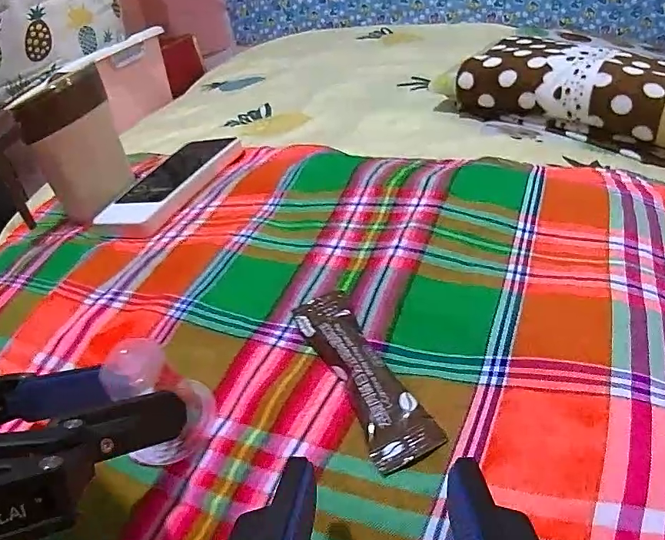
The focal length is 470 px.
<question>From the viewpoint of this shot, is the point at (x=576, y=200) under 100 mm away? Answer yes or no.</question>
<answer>No.</answer>
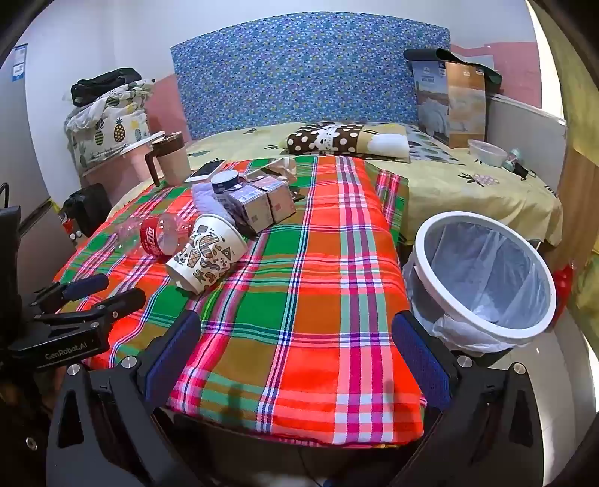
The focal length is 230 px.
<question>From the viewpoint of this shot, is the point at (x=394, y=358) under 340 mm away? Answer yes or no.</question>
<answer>Yes.</answer>
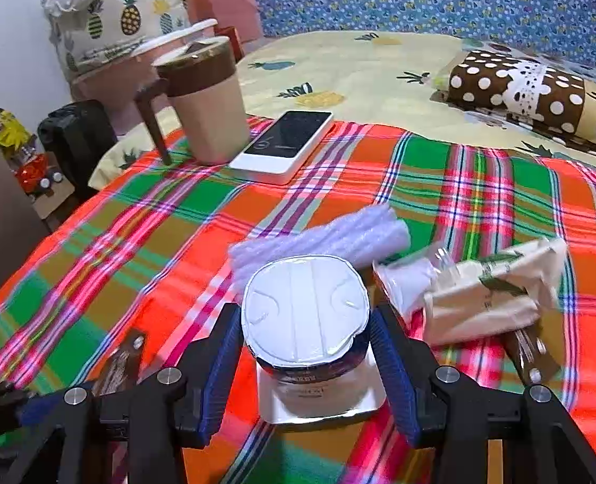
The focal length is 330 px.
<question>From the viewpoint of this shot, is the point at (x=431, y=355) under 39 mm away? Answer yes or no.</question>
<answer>No.</answer>
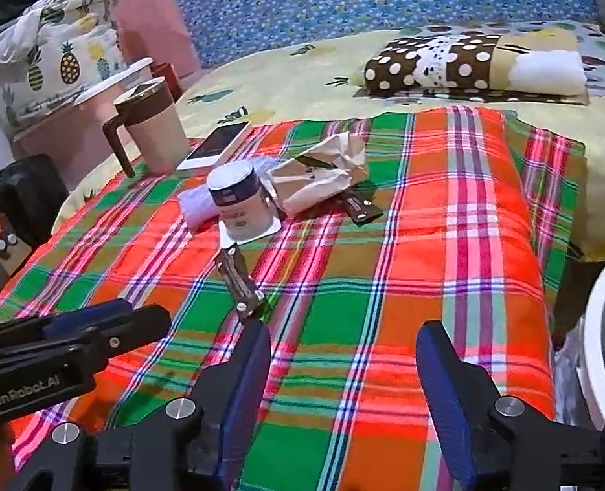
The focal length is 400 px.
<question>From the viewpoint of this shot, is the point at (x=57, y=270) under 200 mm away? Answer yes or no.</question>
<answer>No.</answer>
